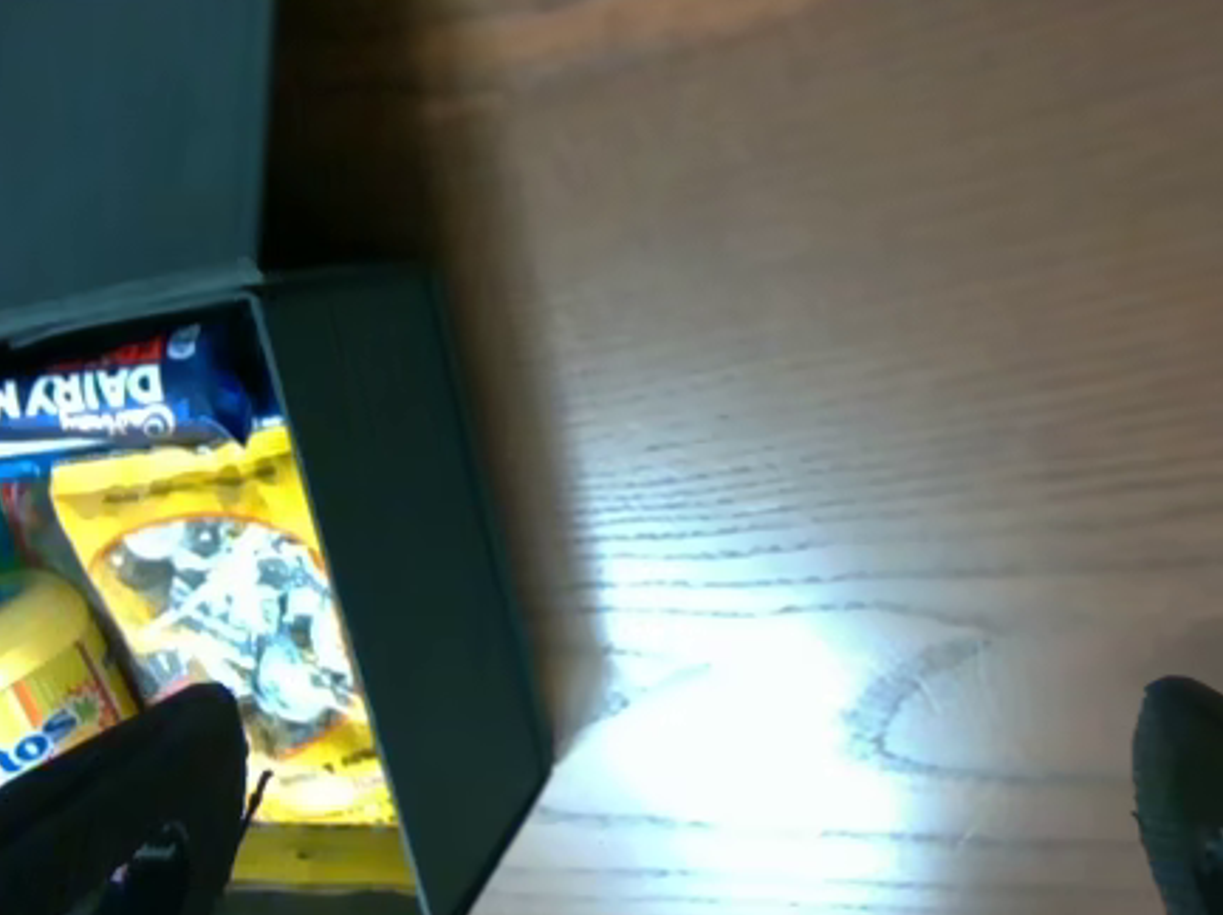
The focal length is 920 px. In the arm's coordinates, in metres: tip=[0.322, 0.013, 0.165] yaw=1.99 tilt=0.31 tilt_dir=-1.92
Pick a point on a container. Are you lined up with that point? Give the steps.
Container: pixel (464, 563)
Going straight down, the gripper lands at: (820, 409)
Offset right in the image ≈ -0.104 m
Offset up in the image ≈ -0.049 m
Image right, in the arm's axes = (cos(yaw), sin(yaw)) = (cos(1.99), sin(1.99)) = (-0.407, 0.913)
Image up, in the arm's axes = (-sin(yaw), cos(yaw)) = (-0.913, -0.407)
Move = offset right × image right + offset up × image up = -0.104 × (-0.407, 0.913) + (-0.049) × (-0.913, -0.407) = (0.087, -0.075) m
Target = tip + move = (0.322, 0.013) + (0.087, -0.075) = (0.409, -0.062) m
Distance to move = √(0.087² + (-0.075)²) = 0.115 m
Lined up (within 0.02 m)? 0.115 ≥ 0.02, so no
